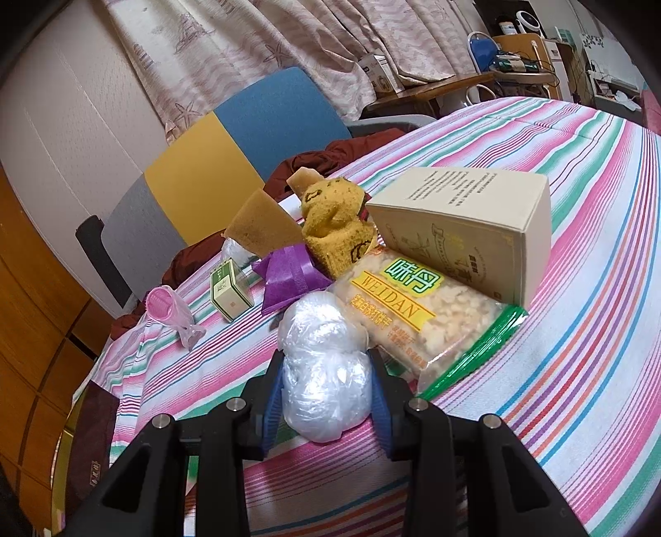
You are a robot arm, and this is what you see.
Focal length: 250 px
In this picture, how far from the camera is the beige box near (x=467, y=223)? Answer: Roughly 4 in.
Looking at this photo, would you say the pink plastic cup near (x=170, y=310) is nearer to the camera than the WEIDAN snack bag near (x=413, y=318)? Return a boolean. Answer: False
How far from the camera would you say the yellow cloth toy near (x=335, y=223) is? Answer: About 7 in from the camera.
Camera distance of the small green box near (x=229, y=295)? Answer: I'd say 9 in.
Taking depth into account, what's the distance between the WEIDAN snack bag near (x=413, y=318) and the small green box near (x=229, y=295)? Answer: Just about 7 in.
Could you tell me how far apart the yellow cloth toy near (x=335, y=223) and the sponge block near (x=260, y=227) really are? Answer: My estimate is 3 in.
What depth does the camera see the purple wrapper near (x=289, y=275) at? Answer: Somewhere near 7 in.
